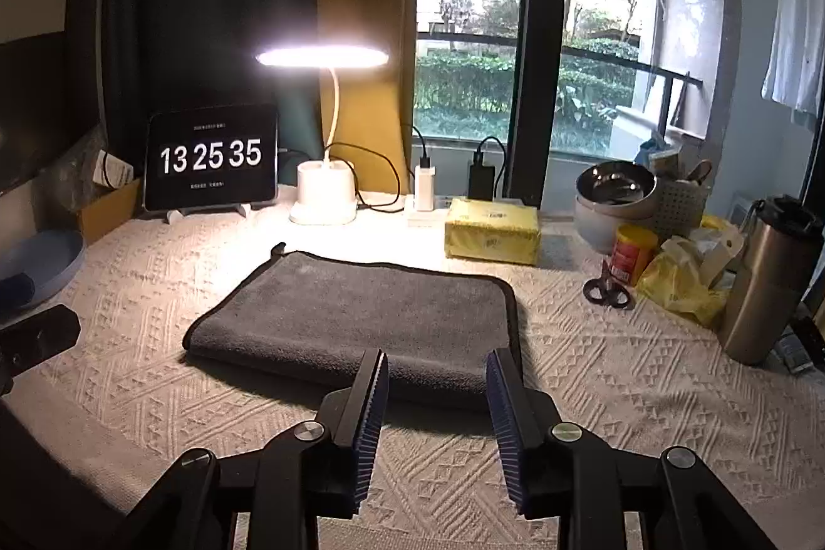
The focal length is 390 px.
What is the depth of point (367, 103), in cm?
54.8
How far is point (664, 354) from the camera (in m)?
0.336
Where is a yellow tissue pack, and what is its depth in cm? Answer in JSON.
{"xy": [488, 230], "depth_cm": 47.8}
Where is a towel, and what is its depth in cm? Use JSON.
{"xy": [307, 316], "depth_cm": 36.3}
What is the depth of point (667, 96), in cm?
190.7
